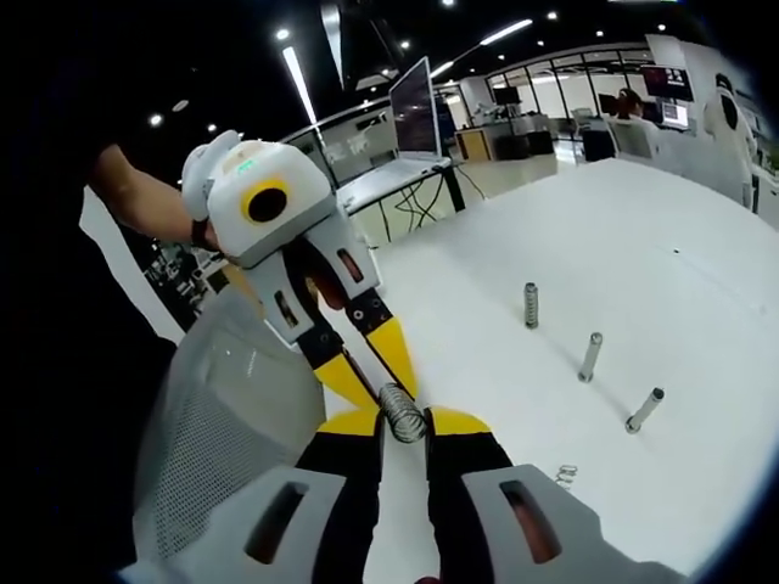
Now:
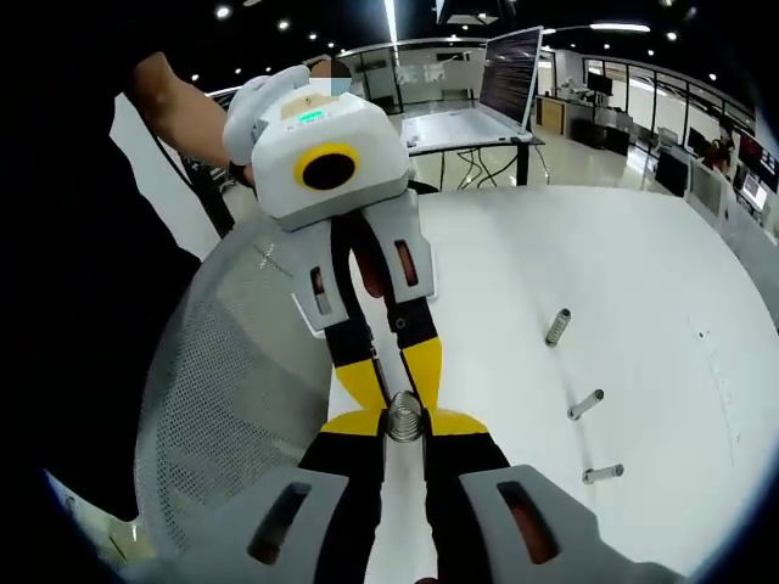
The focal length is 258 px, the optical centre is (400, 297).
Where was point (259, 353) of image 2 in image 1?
[252, 429]
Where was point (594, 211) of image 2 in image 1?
[532, 203]
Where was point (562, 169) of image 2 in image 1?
[499, 189]
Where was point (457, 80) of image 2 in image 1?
[380, 144]
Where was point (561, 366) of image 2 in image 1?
[551, 341]
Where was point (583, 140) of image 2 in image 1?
[510, 156]
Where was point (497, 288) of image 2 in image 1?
[462, 300]
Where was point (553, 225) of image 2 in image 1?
[497, 230]
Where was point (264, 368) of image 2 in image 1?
[260, 443]
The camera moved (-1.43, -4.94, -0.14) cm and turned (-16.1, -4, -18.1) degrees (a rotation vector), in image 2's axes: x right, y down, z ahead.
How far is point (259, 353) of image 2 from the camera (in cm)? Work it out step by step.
In image 1: (252, 429)
Lens distortion: too large to triangulate
Depth ≈ 30.8 cm
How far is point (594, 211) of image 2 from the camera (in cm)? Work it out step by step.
In image 1: (532, 203)
Lens distortion: too large to triangulate
Depth ≈ 44.3 cm
